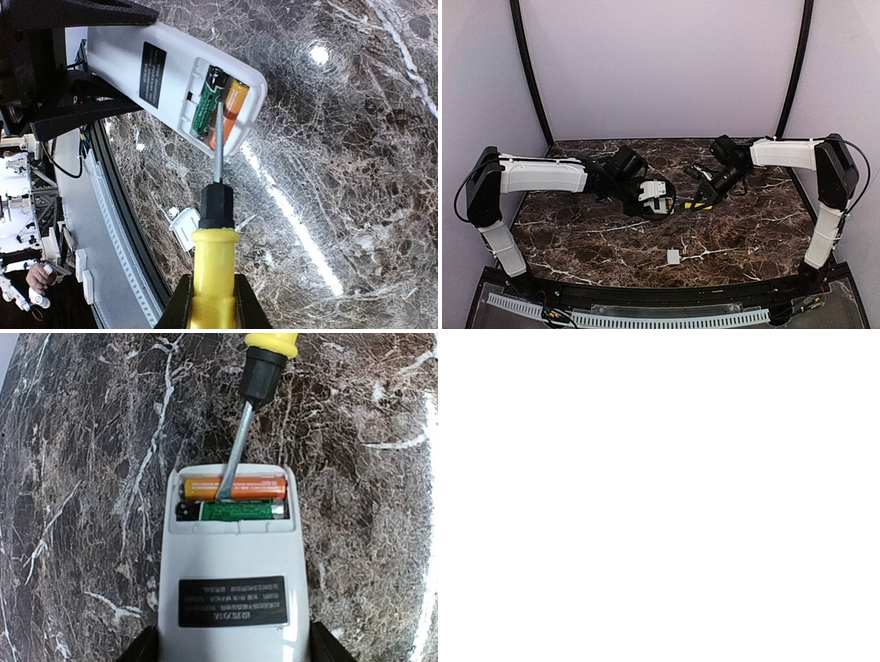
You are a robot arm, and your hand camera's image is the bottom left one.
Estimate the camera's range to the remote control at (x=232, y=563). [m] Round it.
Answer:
around 0.10 meters
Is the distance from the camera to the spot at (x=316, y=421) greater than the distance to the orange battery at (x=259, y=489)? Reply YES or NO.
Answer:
YES
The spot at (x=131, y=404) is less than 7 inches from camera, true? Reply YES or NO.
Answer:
NO
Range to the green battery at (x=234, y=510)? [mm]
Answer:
around 108 millimeters
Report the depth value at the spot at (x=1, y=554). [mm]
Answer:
around 308 millimeters
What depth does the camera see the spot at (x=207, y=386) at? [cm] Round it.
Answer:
around 20 centimeters
